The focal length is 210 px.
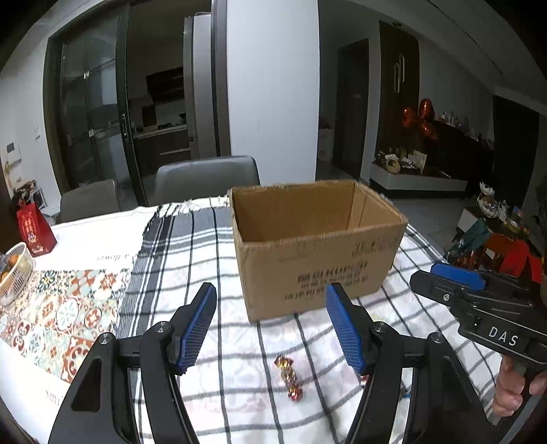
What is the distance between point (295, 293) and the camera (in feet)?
0.882

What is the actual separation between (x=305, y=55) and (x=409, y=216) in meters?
1.893

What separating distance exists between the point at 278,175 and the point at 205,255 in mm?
1130

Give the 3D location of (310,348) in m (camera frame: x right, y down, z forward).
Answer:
(0.055, 0.162, 0.258)

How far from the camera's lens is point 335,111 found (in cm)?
298.2

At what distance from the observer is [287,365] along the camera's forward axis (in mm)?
230

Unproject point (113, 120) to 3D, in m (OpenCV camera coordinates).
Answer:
(-1.142, -0.812, 1.038)

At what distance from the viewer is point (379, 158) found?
214.7cm

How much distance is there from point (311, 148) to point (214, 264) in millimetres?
1225

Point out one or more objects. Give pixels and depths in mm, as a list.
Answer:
- open brown cardboard box [318,260]: 239 mm
- black-and-white checked cloth [205,246]: 449 mm
- red-and-gold foil-wrapped candy strip [289,377]: 210 mm

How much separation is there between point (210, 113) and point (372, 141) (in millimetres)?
1997

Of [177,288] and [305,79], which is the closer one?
[177,288]

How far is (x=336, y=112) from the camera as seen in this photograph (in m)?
2.942

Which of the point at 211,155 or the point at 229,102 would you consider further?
the point at 211,155

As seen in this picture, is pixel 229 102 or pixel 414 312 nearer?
pixel 414 312

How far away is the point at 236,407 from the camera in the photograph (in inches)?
7.35

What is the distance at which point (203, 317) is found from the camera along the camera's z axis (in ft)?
0.308

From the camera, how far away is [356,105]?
2.365 m
